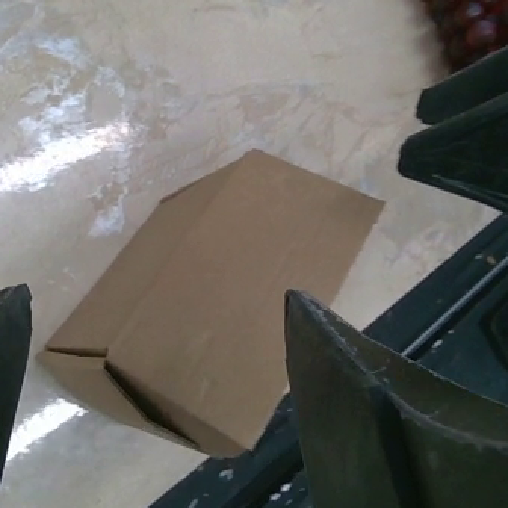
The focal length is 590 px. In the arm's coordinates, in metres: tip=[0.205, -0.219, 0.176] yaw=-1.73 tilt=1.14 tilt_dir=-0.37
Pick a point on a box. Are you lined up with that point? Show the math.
Box: at (173, 350)
Going straight down, the gripper lands at: (29, 328)
Gap right in the image ≈ 0.030 m
Gap up in the image ≈ -0.011 m
Image right, in the arm's axes = (cos(yaw), sin(yaw)) = (cos(-1.73), sin(-1.73)) = (-0.159, -0.987)
Image up, in the arm's axes = (-sin(yaw), cos(yaw)) = (0.987, -0.159)
Move = gap right * image right + gap up * image up = 0.030 * (-0.159, -0.987) + (-0.011) * (0.987, -0.159) = (-0.016, -0.028) m
Target = tip + move = (0.205, -0.219) + (-0.016, -0.028) = (0.189, -0.247) m
Length of the move = sqrt((-0.016)^2 + (-0.028)^2) = 0.032 m
Lined up (within 0.02 m)? 0.032 >= 0.02, so no
